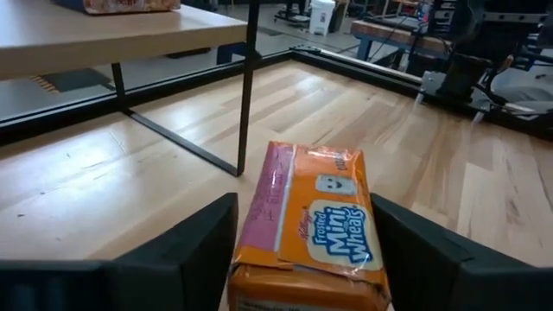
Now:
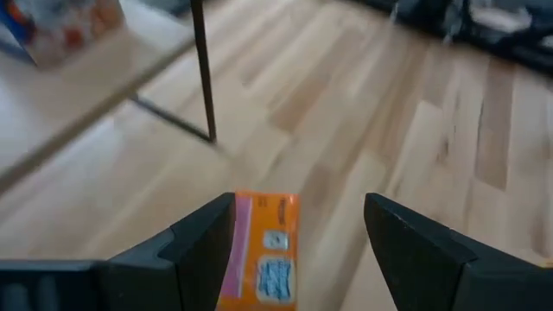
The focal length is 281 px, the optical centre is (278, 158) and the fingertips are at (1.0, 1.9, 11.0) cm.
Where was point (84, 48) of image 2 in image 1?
[133, 14]
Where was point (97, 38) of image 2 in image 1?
[149, 12]
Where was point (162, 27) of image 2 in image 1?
[216, 17]
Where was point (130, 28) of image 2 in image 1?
[182, 13]
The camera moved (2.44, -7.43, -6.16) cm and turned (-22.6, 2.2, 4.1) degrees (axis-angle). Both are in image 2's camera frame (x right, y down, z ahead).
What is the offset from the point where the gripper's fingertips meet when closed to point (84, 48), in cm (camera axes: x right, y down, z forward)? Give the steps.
Same point in image 1: (133, 14)
Lens distortion: small
With the camera's turn undone = (133, 14) rotated by (22.6, -2.2, -4.1) degrees = (43, -163)
Shift in y = -163 - 48 = -211 px
Pixels from centre = -163 - 158 = -321 px
Depth = (focal length * move down - pixels from centre * move ahead) / shift = (281 * (-7.43) - (-321) * (-6.16)) / (-211) = (-2087.83 - 1977.36) / (-211) = -4065.19 / (-211) = 19.3 cm
Right of the camera: about -13.5 cm
Down from the camera: about -7.6 cm
From the fingertips = (right, down, depth) - fingertips = (-13.5, -7.6, 19.3) - (1.0, 1.9, 11.0) = (-14.5, -9.5, 8.3) cm
Between the fingers? no
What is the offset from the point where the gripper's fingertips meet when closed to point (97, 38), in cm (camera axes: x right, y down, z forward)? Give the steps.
Same point in image 1: (149, 12)
Lens distortion: small
With the camera's turn undone = (149, 12) rotated by (22.6, -2.2, -4.1) degrees = (64, -168)
Shift in y = -168 - 38 = -206 px
Pixels from centre = -168 - 158 = -326 px
Depth = (focal length * move down - pixels from centre * move ahead) / shift = (281 * (-7.43) - (-326) * (-6.16)) / (-206) = (-2087.83 - 2008.16) / (-206) = -4095.99 / (-206) = 19.9 cm
Right of the camera: about -13.0 cm
Down from the camera: about -8.6 cm
From the fingertips = (right, down, depth) - fingertips = (-13.0, -8.6, 19.9) - (1.0, 1.9, 11.0) = (-14.0, -10.5, 8.9) cm
Between the fingers? no
